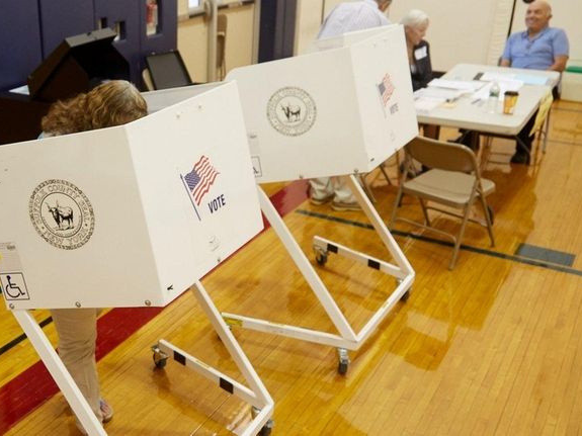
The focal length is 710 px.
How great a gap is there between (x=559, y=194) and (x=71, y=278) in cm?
432

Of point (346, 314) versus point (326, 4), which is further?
point (326, 4)

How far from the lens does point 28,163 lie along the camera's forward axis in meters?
1.93

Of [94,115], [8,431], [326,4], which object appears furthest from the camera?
[326,4]

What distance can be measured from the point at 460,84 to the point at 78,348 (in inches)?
153

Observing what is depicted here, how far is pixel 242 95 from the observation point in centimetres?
303

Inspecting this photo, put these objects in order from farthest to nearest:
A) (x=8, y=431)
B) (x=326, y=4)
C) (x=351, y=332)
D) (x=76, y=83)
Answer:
1. (x=326, y=4)
2. (x=76, y=83)
3. (x=351, y=332)
4. (x=8, y=431)

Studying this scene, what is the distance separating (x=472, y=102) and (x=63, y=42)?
9.13ft

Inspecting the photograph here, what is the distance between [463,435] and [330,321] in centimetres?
96

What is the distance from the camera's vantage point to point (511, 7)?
835 centimetres

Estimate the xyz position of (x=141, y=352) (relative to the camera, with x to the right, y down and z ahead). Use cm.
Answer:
(-69, 62, 323)

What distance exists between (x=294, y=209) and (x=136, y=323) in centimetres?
177

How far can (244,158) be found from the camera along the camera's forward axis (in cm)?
238

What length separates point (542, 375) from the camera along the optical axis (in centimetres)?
325

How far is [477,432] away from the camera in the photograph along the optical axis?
286 centimetres

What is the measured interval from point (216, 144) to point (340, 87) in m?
0.94

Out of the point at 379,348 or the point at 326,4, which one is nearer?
the point at 379,348

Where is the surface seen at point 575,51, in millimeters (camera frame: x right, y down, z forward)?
(3279, -1929, 8327)

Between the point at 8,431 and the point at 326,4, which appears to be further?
the point at 326,4

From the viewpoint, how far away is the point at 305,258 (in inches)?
122

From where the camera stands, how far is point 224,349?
3307 millimetres

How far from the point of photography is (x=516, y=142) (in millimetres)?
6237

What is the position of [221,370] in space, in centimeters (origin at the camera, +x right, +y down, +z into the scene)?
(-31, 69, 316)
